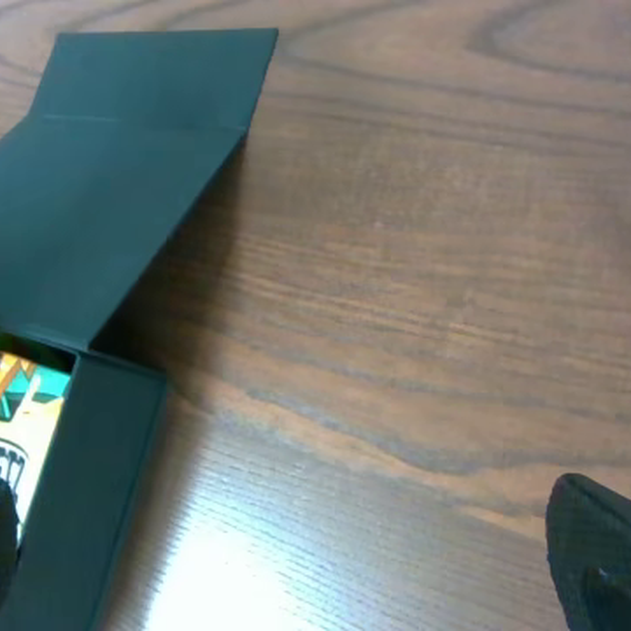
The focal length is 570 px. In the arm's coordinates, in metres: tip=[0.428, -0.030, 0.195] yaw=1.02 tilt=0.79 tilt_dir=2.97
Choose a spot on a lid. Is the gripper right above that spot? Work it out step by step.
Lid: pixel (23, 255)
Spot straight below the gripper: (421, 497)
Offset right in the image ≈ -0.211 m
Offset up in the image ≈ 0.132 m
Image right, in the arm's axes = (cos(yaw), sin(yaw)) = (cos(1.02), sin(1.02)) = (0.523, 0.852)
Image up, in the arm's axes = (-sin(yaw), cos(yaw)) = (-0.852, 0.523)
Move = offset right × image right + offset up × image up = -0.211 × (0.523, 0.852) + 0.132 × (-0.852, 0.523) = (-0.223, -0.111) m
Goal = tip + move = (0.428, -0.030) + (-0.223, -0.111) = (0.205, -0.141) m
Length of the move = √((-0.223)² + (-0.111)²) = 0.249 m
Lined up (within 0.02 m)? 0.249 ≥ 0.02, so no
